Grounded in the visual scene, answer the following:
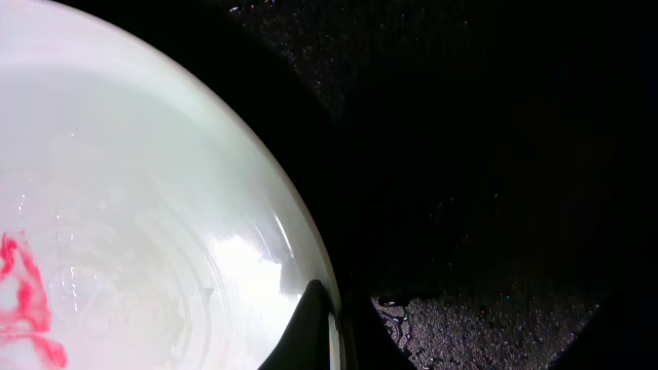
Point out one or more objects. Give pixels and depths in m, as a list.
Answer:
- wet tray floor (494, 154): 0.085 m

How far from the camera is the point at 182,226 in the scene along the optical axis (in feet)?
0.33

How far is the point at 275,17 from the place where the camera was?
0.286ft

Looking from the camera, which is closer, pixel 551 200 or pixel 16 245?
pixel 551 200

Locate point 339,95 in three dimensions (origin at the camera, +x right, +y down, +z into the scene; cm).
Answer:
(0.4, -2.4, 8.9)

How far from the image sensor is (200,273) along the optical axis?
10.3 cm

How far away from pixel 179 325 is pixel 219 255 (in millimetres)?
31

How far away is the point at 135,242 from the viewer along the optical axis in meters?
0.10

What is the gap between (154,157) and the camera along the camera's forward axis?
0.320 ft

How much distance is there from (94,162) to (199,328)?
0.06 m

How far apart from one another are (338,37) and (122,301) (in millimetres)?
108

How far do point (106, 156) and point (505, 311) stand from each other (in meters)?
0.13

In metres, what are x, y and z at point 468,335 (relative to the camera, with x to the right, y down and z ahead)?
(0.042, 0.045, 0.098)

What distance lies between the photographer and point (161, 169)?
3.85 inches

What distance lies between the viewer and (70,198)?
10.5 centimetres

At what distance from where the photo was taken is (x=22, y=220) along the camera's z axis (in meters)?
0.11
